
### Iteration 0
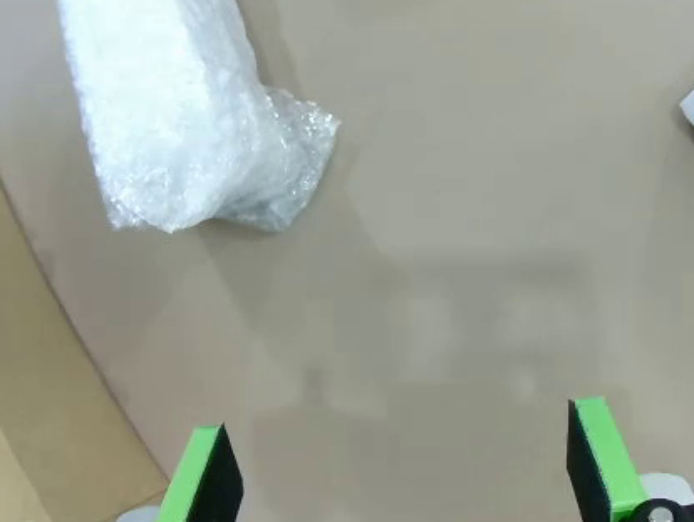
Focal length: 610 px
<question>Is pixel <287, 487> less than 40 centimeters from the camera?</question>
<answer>Yes.</answer>

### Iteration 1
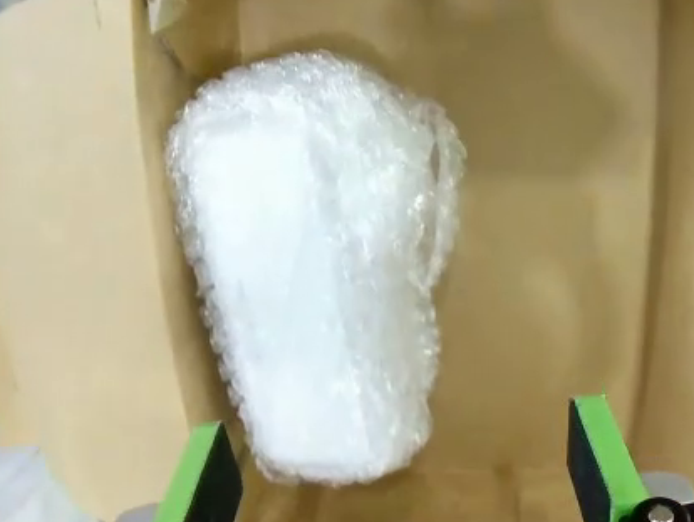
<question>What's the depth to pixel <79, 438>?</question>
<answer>25.6 centimeters.</answer>

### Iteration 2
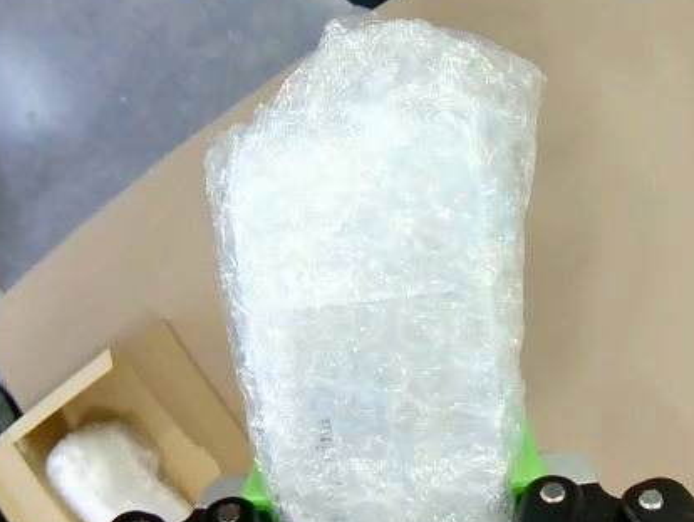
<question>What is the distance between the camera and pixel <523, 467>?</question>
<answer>11.2 centimeters.</answer>
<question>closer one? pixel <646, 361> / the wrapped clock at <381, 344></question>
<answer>The wrapped clock at <381, 344>.</answer>
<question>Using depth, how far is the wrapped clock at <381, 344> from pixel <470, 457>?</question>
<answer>2.8 centimeters.</answer>
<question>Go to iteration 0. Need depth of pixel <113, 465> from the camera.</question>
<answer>24.3 centimeters.</answer>
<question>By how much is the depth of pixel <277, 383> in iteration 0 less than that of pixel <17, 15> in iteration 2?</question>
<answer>129.5 centimeters.</answer>
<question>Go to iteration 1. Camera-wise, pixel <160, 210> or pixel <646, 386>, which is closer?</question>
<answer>Pixel <160, 210>.</answer>
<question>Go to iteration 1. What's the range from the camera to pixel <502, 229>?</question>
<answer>25.3 centimeters.</answer>
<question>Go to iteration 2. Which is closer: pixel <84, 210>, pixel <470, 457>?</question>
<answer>Pixel <470, 457>.</answer>
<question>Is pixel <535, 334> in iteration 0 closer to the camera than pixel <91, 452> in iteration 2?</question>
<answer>Yes.</answer>
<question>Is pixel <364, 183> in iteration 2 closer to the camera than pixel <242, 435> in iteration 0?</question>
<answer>Yes.</answer>
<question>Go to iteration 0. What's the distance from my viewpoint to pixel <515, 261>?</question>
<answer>24.1 centimeters.</answer>
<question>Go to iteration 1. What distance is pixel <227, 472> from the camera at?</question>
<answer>13.6 centimeters.</answer>
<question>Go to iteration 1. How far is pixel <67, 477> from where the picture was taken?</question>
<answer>27.8 centimeters.</answer>
